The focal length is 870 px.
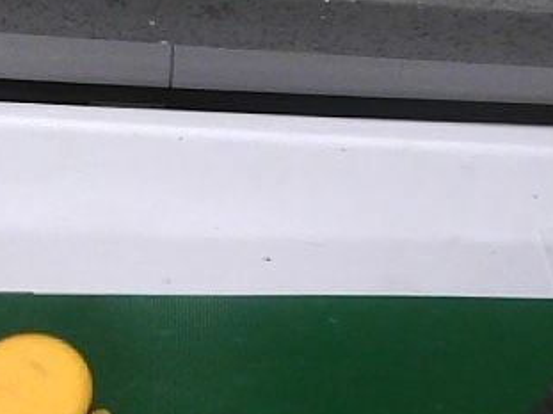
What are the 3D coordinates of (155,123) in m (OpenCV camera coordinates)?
(-0.070, -0.048, 0.502)

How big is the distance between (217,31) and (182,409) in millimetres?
208

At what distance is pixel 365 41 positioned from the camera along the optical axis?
18.38 inches

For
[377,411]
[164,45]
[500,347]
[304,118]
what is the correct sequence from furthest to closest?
[304,118]
[164,45]
[500,347]
[377,411]

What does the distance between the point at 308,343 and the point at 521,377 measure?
0.294ft

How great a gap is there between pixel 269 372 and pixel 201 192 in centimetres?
15.3

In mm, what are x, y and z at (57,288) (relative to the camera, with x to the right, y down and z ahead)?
(-109, 41, 430)

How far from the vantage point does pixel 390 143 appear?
0.519m

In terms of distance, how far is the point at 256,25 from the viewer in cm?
45.4

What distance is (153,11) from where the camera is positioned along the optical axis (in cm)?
44.2

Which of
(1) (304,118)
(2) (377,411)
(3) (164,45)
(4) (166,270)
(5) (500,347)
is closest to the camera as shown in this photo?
(2) (377,411)

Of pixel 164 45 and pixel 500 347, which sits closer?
pixel 500 347

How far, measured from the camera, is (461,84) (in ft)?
1.697

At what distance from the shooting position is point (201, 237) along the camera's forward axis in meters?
0.460

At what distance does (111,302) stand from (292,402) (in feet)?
0.277

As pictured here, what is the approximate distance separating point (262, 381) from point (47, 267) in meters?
0.147

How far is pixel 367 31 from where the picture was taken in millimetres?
461

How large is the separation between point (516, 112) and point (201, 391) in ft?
0.990

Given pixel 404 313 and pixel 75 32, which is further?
pixel 75 32

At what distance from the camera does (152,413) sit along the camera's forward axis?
332 mm

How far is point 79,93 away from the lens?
1.656 feet

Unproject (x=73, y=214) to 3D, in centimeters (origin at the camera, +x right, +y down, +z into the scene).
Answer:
(-10.7, 0.4, 45.7)

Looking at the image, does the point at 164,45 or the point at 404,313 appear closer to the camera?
the point at 404,313
